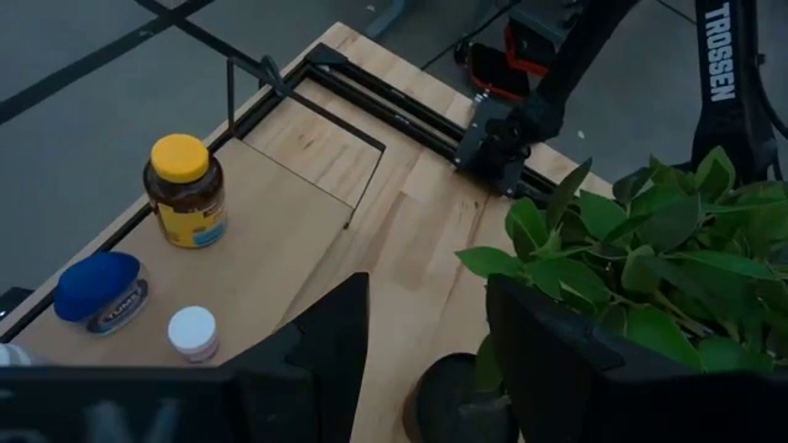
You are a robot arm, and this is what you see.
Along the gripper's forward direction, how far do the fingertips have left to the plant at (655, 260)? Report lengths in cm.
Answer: 7.1 cm
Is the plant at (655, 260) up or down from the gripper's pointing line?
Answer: Down
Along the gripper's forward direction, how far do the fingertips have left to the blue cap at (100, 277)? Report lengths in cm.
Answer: 20.2 cm
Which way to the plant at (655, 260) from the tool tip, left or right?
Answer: Right
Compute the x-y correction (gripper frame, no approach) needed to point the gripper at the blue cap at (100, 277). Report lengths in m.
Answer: Left by 0.262 m / down by 0.101 m
